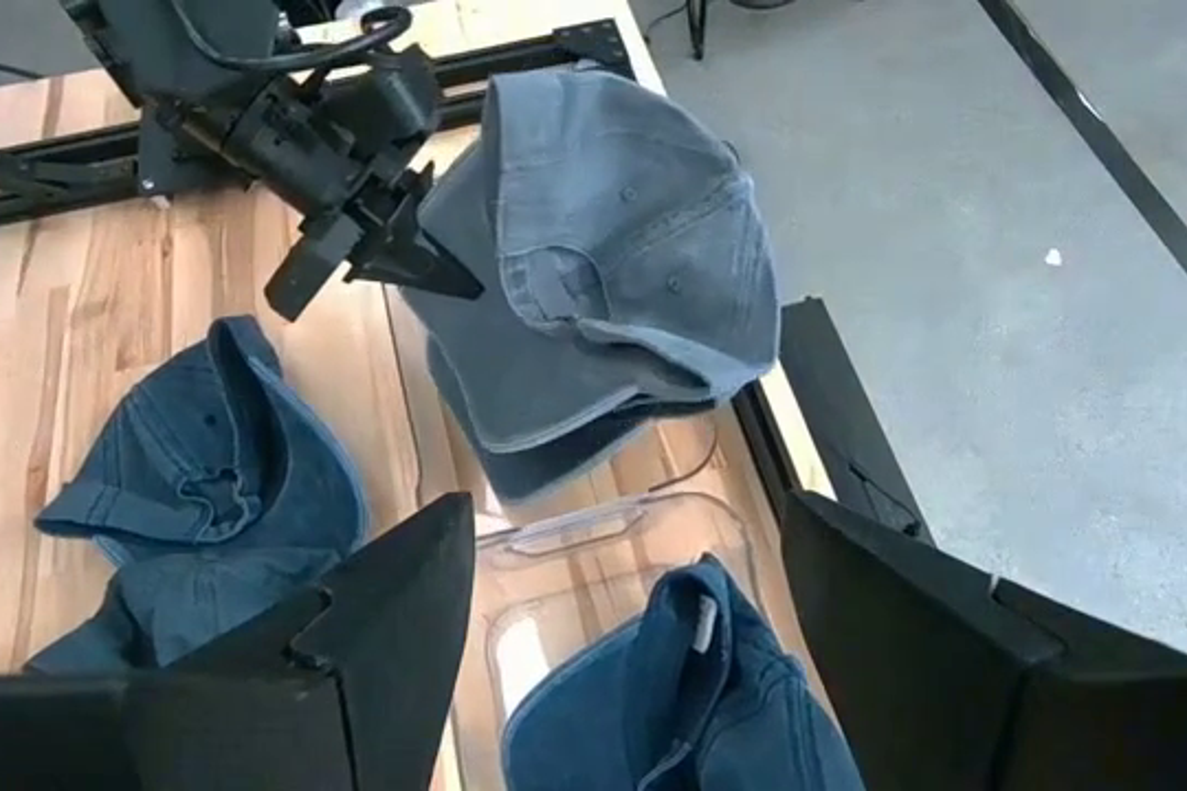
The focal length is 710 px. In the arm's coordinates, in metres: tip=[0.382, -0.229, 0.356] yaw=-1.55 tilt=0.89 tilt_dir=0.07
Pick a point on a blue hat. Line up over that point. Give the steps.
Blue hat: pixel (704, 682)
Spot straight below the gripper: (627, 728)
Gap right in the picture ≈ 0.040 m
Gap up in the picture ≈ 0.019 m
Picture right, in the arm's axes = (cos(yaw), sin(yaw)) = (cos(-1.55), sin(-1.55)) = (0.021, -1.000)
Picture up, in the arm's axes = (-sin(yaw), cos(yaw)) = (1.000, 0.021)
Move = gap right · picture right + gap up · picture up = 0.040 · (0.021, -1.000) + 0.019 · (1.000, 0.021) = (0.020, -0.040) m
New position = tip + move = (0.382, -0.229) + (0.020, -0.040) = (0.402, -0.269) m
Distance to move = √(0.020² + (-0.040)²) = 0.045 m
Already lined up (within 0.02 m)? 0.045 ≥ 0.02, so no
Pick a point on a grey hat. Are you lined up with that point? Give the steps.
Grey hat: pixel (616, 209)
Spot straight below the gripper: (627, 728)
Gap right in the picture ≈ 0.003 m
Gap up in the picture ≈ 0.276 m
Picture right, in the arm's axes = (cos(yaw), sin(yaw)) = (cos(-1.55), sin(-1.55)) = (0.021, -1.000)
Picture up, in the arm's axes = (-sin(yaw), cos(yaw)) = (1.000, 0.021)
Move = gap right · picture right + gap up · picture up = 0.003 · (0.021, -1.000) + 0.276 · (1.000, 0.021) = (0.276, 0.003) m
New position = tip + move = (0.382, -0.229) + (0.276, 0.003) = (0.658, -0.226) m
Distance to move = √(0.276² + 0.003²) = 0.276 m
Lined up (within 0.02 m)? 0.276 ≥ 0.02, so no
